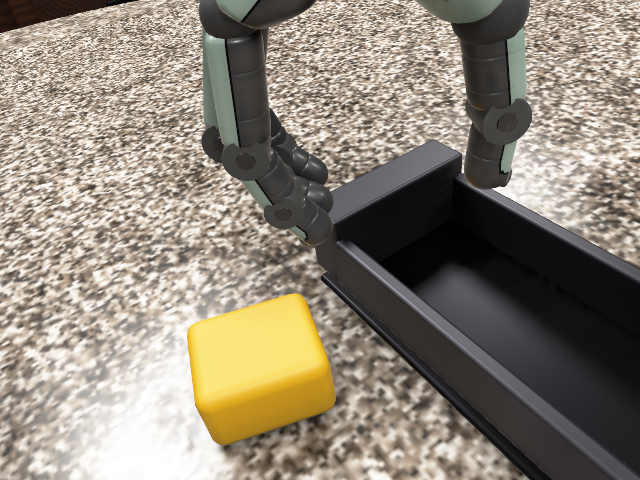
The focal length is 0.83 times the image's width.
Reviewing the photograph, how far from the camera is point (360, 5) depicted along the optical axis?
0.80 m

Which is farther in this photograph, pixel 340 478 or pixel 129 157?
pixel 129 157

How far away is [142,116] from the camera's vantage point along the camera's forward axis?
23.91 inches

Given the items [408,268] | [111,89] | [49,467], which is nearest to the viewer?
[49,467]

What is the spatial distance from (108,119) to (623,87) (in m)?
0.55

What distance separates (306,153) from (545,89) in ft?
1.32

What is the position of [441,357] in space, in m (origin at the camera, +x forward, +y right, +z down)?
(0.278, 0.063, 0.061)

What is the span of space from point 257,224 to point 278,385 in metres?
0.19

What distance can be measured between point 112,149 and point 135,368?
0.992 ft

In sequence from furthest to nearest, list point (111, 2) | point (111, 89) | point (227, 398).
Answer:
point (111, 2) > point (111, 89) > point (227, 398)

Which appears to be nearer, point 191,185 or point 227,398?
point 227,398

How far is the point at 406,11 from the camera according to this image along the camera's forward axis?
75.6 centimetres

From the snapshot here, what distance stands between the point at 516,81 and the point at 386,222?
18.7cm

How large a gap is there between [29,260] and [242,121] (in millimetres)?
342

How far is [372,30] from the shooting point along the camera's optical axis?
718 millimetres

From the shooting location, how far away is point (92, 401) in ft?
1.04

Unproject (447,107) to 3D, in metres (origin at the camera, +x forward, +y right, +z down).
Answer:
(0.530, 0.127, -0.132)

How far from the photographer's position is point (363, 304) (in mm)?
335

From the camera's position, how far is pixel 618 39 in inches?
23.50

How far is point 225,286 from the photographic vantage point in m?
0.38

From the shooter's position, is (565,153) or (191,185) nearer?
(565,153)

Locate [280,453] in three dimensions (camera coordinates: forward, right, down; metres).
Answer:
(0.276, -0.021, 0.111)

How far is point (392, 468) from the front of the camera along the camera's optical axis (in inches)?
10.35
